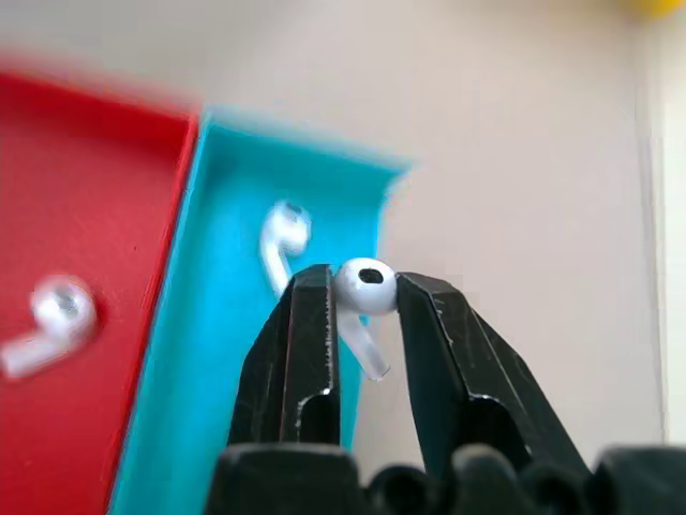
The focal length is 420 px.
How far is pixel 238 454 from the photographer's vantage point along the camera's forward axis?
0.157 feet

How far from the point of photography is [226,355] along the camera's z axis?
143mm

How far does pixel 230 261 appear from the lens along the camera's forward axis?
0.151 meters

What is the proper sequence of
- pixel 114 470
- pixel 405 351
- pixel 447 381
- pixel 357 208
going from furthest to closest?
1. pixel 357 208
2. pixel 114 470
3. pixel 405 351
4. pixel 447 381

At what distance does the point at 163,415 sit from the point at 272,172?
3.59 inches

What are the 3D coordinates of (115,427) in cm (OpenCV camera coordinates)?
(-6.9, 5.3, 13.0)

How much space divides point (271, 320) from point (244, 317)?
0.076 metres

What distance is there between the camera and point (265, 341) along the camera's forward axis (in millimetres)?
70

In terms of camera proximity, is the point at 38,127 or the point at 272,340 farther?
the point at 38,127

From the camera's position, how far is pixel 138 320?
0.454ft

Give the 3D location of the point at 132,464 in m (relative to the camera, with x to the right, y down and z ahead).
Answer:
(-0.058, 0.058, 0.118)

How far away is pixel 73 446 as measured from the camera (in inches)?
4.98

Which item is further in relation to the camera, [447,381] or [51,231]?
[51,231]

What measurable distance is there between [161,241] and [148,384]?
1.81 inches

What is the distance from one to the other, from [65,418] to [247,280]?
0.227 feet

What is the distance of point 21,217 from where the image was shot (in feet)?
0.446

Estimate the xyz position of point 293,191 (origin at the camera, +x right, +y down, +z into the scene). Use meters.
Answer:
(-0.017, -0.025, 0.163)

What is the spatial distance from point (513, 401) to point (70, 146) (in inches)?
6.12

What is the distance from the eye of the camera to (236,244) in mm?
152

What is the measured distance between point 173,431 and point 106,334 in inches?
1.49

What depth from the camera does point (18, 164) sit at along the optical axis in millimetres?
139

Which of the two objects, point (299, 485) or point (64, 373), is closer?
point (299, 485)

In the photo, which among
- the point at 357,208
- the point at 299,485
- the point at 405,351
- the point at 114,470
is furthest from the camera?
the point at 357,208
